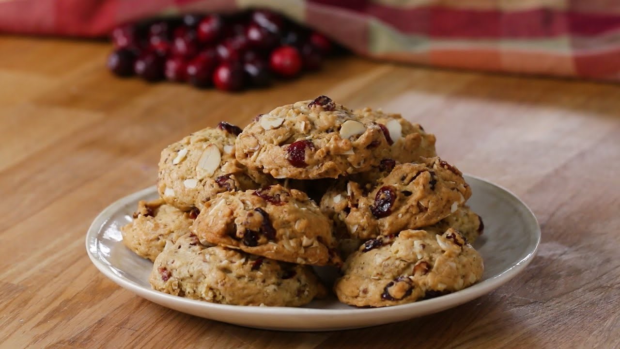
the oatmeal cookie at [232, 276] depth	51.3 cm
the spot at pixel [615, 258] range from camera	60.8 cm
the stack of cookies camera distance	51.9 cm
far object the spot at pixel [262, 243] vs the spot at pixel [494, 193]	the spot at pixel [494, 193]
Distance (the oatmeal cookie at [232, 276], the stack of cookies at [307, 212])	4.1 cm
